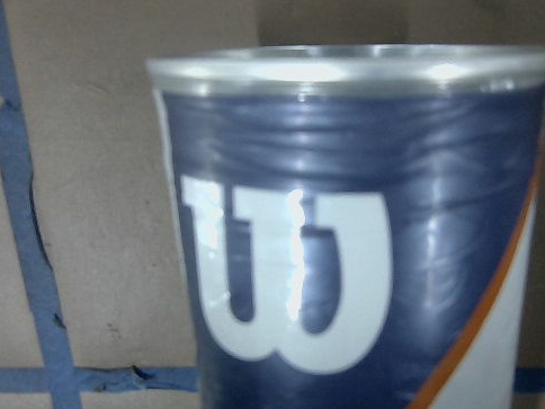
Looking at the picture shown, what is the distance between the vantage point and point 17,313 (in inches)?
6.78

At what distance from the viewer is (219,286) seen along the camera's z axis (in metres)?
0.13

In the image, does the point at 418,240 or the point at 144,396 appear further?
the point at 144,396

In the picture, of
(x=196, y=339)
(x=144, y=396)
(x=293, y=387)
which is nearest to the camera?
(x=293, y=387)

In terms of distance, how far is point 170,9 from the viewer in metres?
0.14

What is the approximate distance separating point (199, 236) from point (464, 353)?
0.08 m

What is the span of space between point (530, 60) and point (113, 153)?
116 millimetres

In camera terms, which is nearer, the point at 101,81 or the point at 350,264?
the point at 350,264

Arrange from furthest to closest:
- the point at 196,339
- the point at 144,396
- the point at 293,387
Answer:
the point at 144,396, the point at 196,339, the point at 293,387

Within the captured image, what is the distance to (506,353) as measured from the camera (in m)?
0.16

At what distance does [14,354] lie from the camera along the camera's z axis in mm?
177

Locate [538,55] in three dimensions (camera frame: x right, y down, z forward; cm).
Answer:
(6.9, -3.8, 13.2)

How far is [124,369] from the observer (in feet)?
0.58

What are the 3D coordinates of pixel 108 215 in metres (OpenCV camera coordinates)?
(-0.049, 0.003, 0.159)

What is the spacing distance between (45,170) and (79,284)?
1.45 inches

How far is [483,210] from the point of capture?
138mm

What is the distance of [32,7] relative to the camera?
5.61 inches

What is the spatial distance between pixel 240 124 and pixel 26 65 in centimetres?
6.7

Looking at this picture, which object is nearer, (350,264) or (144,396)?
(350,264)

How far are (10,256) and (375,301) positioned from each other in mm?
113

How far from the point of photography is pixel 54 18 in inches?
5.63

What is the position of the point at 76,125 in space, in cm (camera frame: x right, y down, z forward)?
(-5.5, -2.2, 15.2)

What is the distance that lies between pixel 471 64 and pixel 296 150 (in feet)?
0.18
